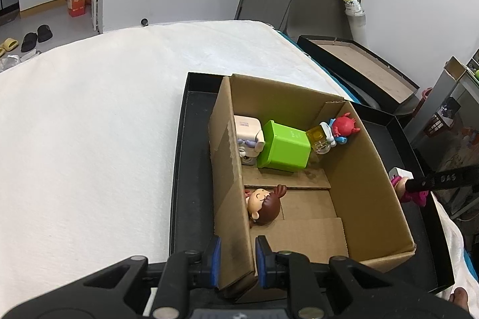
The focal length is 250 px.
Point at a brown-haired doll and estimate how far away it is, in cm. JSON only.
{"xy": [265, 205], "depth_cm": 23.7}
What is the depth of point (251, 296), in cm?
18.1
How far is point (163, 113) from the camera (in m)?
0.333
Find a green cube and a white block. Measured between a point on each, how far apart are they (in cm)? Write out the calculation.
Green cube: pixel (285, 151), depth ≈ 27.1 cm
White block: pixel (248, 134), depth ≈ 26.3 cm
Difference in the image plane ≈ 4.4 cm
Depth difference = 27.1 − 26.3 = 0.8 cm
Straight-line distance = √(difference in the image plane² + depth difference²) = √(4.4² + 0.8²) = 4.5 cm
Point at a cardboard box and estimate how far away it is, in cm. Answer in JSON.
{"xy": [365, 173], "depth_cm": 24.8}
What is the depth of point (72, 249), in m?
0.202
